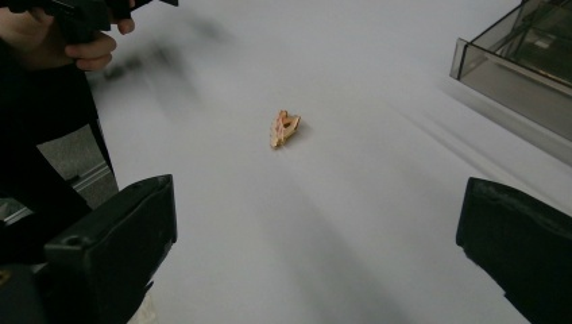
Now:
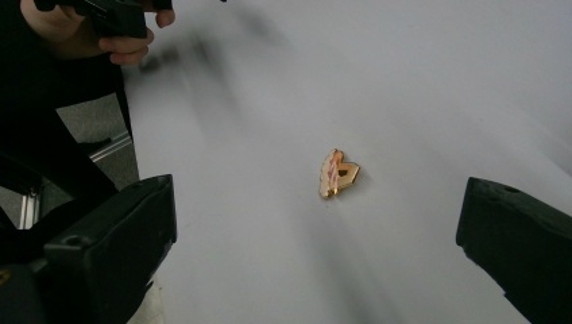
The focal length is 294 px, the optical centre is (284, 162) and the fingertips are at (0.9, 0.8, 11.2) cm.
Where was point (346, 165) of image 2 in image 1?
[289, 118]
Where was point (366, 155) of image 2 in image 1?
[306, 112]
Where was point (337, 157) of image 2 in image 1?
[282, 116]
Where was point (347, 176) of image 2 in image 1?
[290, 126]
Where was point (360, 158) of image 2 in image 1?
[300, 113]
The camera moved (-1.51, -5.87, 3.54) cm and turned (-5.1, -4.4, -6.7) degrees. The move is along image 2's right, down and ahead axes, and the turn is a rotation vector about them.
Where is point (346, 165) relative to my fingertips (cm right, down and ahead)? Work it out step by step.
Same point in image 1: (289, 118)
Lens distortion: small
Corrected for the turn = (289, 118) rotated by (5.1, 4.4, 6.7) degrees = (319, 93)
Shift in y = 93 − 165 = -72 px
Pixels from centre = 93 − 162 = -69 px
Depth = (focal length × move down − pixels from centre × move ahead) ÷ shift = (294 × (-5.87) − (-69) × 3.54) ÷ (-72) = (-1725.78 − (-244.26)) ÷ (-72) = -1481.52 ÷ (-72) = 20.6 cm
Right of the camera = (x − centre x) × depth ÷ focal length = (346 − 284) × 20.6 ÷ 294 = 4.3 cm
Down from the camera = (y − centre y) × depth ÷ focal length = (165 − 162) × 20.6 ÷ 294 = 0.2 cm
Offset = (right, down, depth) − fingertips = (4.3, 0.2, 20.6) − (0.9, 0.8, 11.2) = (3.4, -0.6, 9.4) cm
Between the fingers? no
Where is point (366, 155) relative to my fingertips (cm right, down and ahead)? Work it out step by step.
Same point in image 1: (306, 112)
Lens distortion: small
Corrected for the turn = (306, 112) rotated by (5.1, 4.4, 6.7) degrees = (337, 88)
Shift in y = 88 − 155 = -67 px
Pixels from centre = 88 − 162 = -74 px
Depth = (focal length × move down − pixels from centre × move ahead) ÷ shift = (294 × (-5.87) − (-74) × 3.54) ÷ (-67) = (-1725.78 − (-261.96)) ÷ (-67) = -1463.82 ÷ (-67) = 21.8 cm
Right of the camera = (x − centre x) × depth ÷ focal length = (366 − 284) × 21.8 ÷ 294 = 6.1 cm
Down from the camera = (y − centre y) × depth ÷ focal length = (155 − 162) × 21.8 ÷ 294 = -0.5 cm
Offset = (right, down, depth) − fingertips = (6.1, -0.5, 21.8) − (0.9, 0.8, 11.2) = (5.2, -1.3, 10.6) cm
Between the fingers? no
